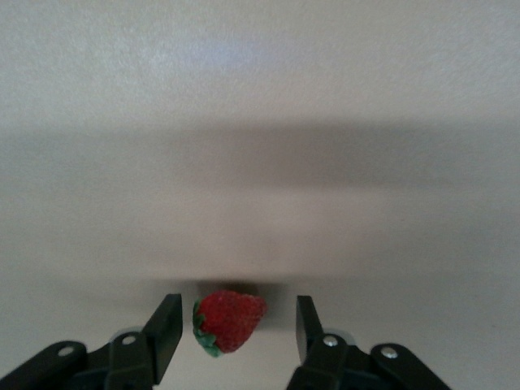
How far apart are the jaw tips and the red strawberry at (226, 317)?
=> ~1.6 cm
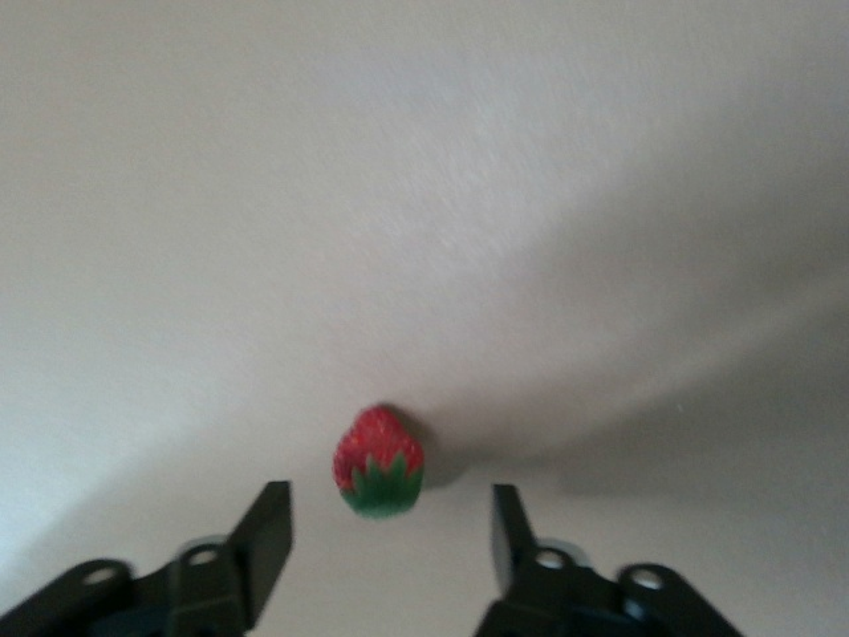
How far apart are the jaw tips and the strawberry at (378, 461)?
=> ~2.1 cm
